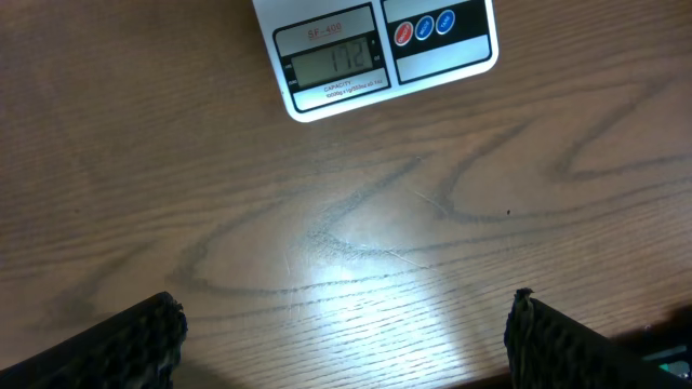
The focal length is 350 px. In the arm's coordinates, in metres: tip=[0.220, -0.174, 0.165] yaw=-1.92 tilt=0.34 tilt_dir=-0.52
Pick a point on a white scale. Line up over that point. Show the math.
White scale: at (361, 53)
Spot straight below the gripper: (333, 210)
Offset right in the picture: about 0.017 m
Offset up in the picture: about 0.111 m
Picture right, in the arm's axes = (cos(yaw), sin(yaw)) = (cos(-1.92), sin(-1.92)) = (-0.342, -0.940)
Picture up, in the arm's axes = (-sin(yaw), cos(yaw)) = (0.940, -0.342)
Move = offset right * picture right + offset up * picture up = 0.017 * (-0.342, -0.940) + 0.111 * (0.940, -0.342) = (0.099, -0.054) m
Goal = tip + move = (0.220, -0.174) + (0.099, -0.054) = (0.319, -0.228) m
Length of the move = sqrt(0.099^2 + (-0.054)^2) = 0.113 m
Lined up before the move (within 0.02 m)? 0.113 >= 0.02, so no
